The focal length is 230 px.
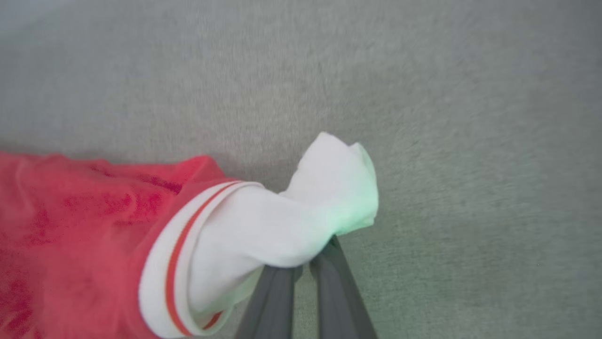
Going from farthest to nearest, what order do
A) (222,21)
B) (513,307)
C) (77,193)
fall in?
(222,21), (77,193), (513,307)

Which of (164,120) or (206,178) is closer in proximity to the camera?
(206,178)

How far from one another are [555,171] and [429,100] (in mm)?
80

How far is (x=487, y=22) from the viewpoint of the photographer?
14.8 cm

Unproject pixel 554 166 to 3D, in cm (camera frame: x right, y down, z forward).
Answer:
(14.4, -0.1, 12.6)

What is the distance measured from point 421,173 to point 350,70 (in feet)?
0.27

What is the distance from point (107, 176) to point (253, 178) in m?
0.10

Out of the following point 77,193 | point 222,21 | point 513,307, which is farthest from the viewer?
point 222,21

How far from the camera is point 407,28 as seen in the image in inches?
6.13

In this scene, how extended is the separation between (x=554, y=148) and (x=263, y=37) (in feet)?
0.65

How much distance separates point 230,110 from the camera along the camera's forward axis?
0.544 ft

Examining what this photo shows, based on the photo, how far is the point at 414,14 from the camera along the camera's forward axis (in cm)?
15.7

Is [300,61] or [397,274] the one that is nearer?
[397,274]

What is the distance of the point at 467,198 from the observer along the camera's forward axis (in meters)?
0.13

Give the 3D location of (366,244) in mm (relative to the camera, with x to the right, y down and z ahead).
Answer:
(39, 44, 137)

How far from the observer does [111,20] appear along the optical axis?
220 mm

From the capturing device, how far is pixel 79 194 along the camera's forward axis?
0.494 feet

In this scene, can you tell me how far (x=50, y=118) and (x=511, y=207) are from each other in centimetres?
36.6

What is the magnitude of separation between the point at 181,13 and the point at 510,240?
0.947 ft

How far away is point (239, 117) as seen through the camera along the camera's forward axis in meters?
0.16

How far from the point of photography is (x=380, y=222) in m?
0.14

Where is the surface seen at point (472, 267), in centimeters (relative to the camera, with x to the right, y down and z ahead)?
(9.5, 5.4, 12.6)

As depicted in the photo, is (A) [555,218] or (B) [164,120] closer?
(A) [555,218]
